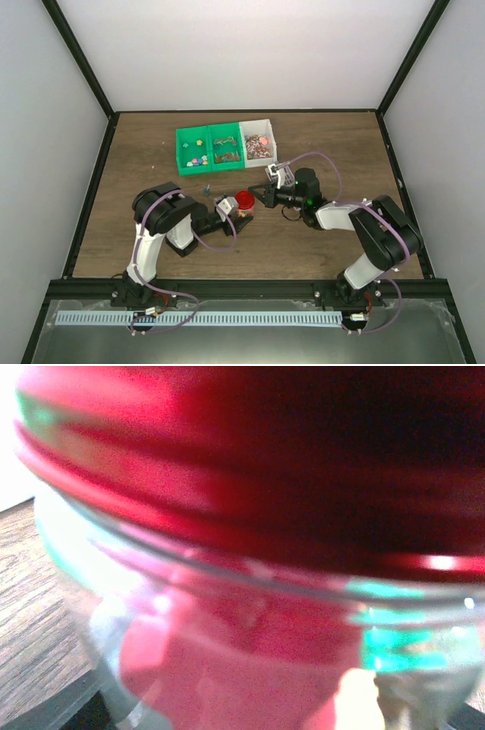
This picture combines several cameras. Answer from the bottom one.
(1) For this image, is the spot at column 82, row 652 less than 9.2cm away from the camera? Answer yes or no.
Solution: No
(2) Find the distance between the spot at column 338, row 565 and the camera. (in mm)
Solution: ~183mm
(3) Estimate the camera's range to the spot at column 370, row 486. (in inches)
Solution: ~7.8in
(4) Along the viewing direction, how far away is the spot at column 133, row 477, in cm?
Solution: ~20.0cm
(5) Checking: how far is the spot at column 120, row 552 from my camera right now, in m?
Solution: ~0.172m
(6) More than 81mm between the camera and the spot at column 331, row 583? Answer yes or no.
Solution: Yes
